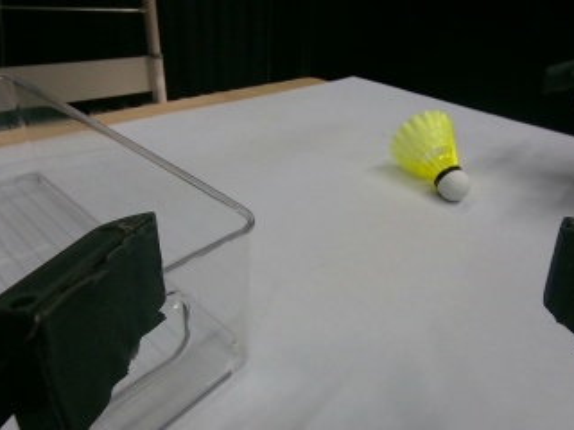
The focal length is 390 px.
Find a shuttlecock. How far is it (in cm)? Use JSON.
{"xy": [424, 147], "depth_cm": 34.9}
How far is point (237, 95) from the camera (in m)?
0.532
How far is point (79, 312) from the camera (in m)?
0.061
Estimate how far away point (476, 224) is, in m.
0.316
